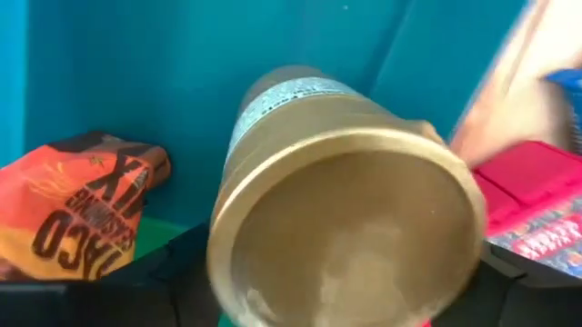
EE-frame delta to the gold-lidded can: Right 2 millimeters, up 23 millimeters, back 39 millimeters.
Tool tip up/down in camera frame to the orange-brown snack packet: Up.
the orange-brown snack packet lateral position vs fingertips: Left 90 millimeters.
